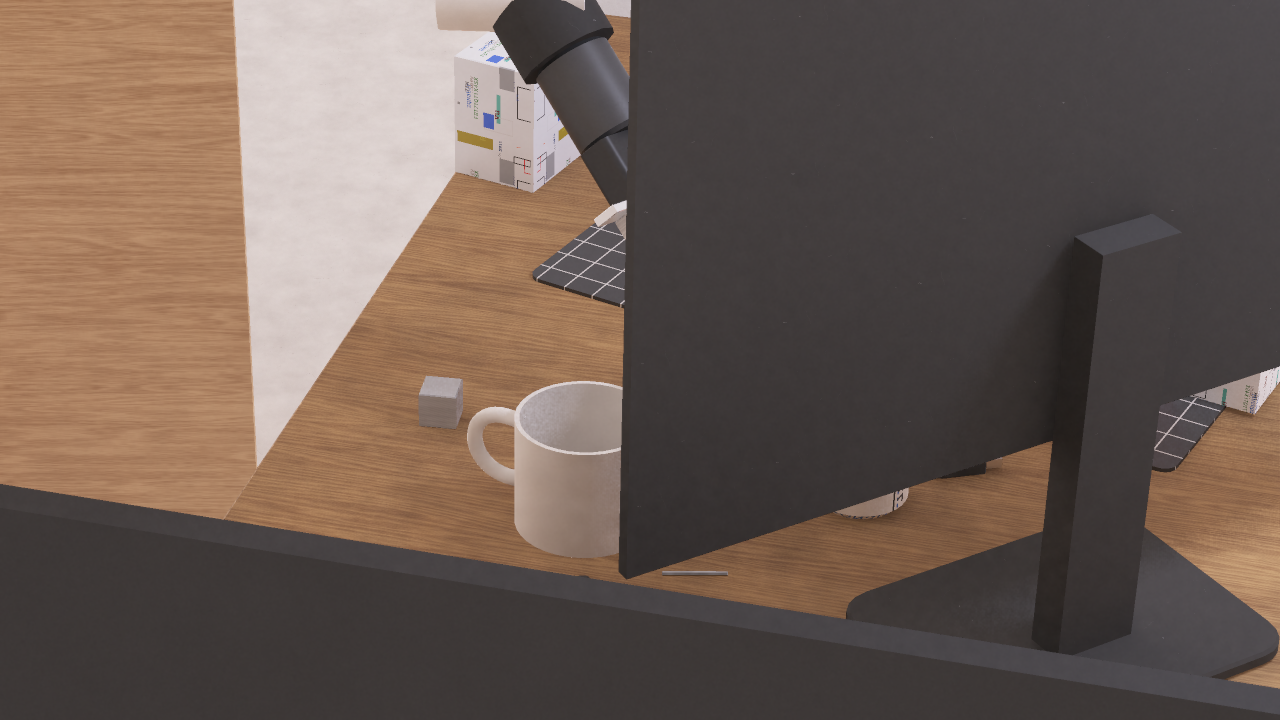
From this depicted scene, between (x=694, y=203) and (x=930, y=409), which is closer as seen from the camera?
(x=694, y=203)

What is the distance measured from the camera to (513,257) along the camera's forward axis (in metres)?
2.208

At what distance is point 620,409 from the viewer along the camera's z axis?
6.275 feet

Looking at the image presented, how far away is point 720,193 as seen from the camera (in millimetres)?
1512

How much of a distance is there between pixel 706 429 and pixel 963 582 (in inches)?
12.82

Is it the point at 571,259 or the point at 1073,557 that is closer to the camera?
the point at 1073,557

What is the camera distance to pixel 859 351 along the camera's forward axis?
5.293 ft

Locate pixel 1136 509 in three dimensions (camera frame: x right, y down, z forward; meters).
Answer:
(0.287, 0.086, 1.752)

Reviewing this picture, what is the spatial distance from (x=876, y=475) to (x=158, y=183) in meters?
1.565

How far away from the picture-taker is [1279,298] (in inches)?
69.94

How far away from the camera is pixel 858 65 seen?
1521 millimetres

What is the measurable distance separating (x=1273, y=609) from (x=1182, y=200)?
0.296 meters

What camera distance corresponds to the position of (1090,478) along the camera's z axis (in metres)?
1.718

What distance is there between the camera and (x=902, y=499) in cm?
192.2

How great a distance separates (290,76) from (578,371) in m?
2.380

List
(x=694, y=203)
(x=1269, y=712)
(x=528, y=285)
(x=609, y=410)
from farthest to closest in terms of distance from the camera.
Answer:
(x=528, y=285), (x=609, y=410), (x=694, y=203), (x=1269, y=712)

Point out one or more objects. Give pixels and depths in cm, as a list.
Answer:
- cube (440,402): 199.3 cm
- box (505,121): 227.8 cm

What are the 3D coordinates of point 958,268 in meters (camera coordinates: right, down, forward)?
(0.170, -0.049, 1.624)
